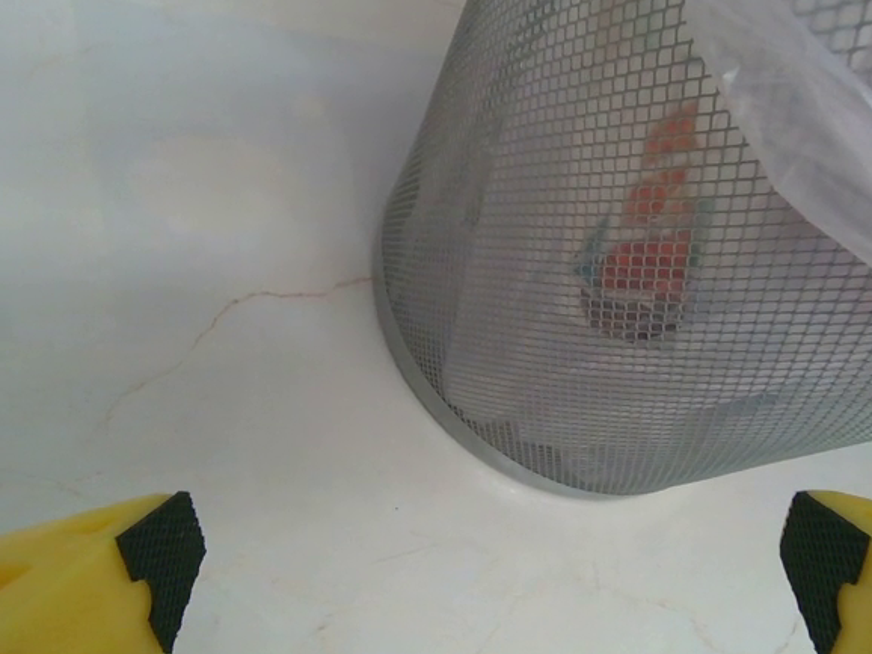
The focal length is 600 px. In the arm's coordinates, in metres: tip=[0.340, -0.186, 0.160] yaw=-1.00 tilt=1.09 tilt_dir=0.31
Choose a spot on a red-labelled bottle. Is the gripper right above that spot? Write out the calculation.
Red-labelled bottle: pixel (652, 243)
Going straight down, the gripper lands at: (305, 610)
Offset right in the image ≈ 0.044 m
Offset up in the image ≈ 0.068 m
Image right, in the arm's axes = (cos(yaw), sin(yaw)) = (cos(-1.00), sin(-1.00)) = (0.540, -0.841)
Image up, in the arm's axes = (-sin(yaw), cos(yaw)) = (0.841, 0.540)
Move = offset right · image right + offset up · image up = 0.044 · (0.540, -0.841) + 0.068 · (0.841, 0.540) = (0.081, 0.000) m
New position = tip + move = (0.340, -0.186) + (0.081, 0.000) = (0.421, -0.186) m
Length of the move = √(0.081² + 0.000²) = 0.081 m
Lined up (within 0.02 m)? 0.081 ≥ 0.02, so no
